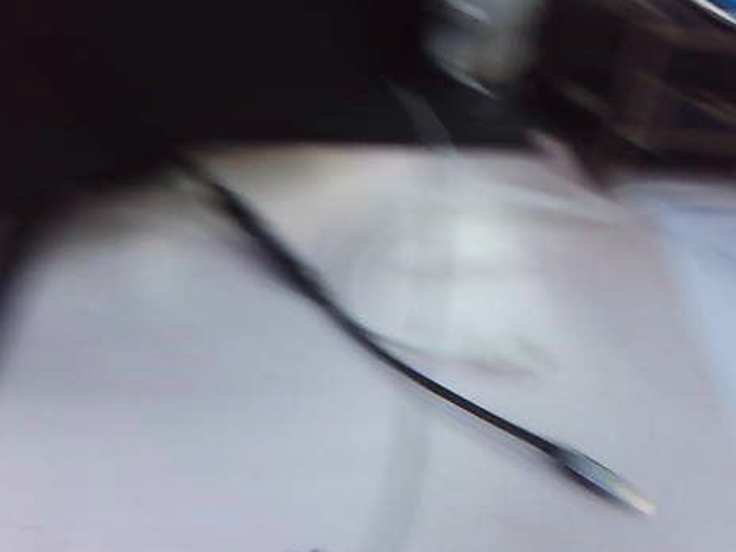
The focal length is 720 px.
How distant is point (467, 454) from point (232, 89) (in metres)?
0.22

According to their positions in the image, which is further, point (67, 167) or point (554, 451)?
point (67, 167)

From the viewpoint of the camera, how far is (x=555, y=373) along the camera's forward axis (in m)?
0.34

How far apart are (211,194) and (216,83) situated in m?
0.09

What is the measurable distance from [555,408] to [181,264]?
8.05 inches

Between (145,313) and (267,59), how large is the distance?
14.9 centimetres

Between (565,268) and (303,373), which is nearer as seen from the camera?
(303,373)

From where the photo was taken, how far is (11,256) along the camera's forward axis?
1.200 ft

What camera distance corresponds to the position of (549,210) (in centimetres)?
46.9

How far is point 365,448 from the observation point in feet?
0.97

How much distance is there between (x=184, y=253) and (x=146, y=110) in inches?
3.10

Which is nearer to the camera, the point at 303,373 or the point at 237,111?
the point at 303,373

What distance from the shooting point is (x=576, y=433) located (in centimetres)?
31.2

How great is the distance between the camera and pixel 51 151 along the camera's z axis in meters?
0.33

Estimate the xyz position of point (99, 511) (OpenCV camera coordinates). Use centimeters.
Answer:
(-9.7, 8.5, 26.1)

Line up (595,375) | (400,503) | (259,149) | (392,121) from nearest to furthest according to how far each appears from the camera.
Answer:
(400,503) → (595,375) → (259,149) → (392,121)

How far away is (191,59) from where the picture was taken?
1.162 feet

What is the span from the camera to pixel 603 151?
1.592 feet

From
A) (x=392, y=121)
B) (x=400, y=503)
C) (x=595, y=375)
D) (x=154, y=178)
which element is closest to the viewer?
(x=400, y=503)

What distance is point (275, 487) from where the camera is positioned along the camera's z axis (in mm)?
275

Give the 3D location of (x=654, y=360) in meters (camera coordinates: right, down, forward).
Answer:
(0.143, 0.042, 0.357)

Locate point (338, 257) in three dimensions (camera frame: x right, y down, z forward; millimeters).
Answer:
(-16, -10, 402)

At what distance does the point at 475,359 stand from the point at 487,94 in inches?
12.51
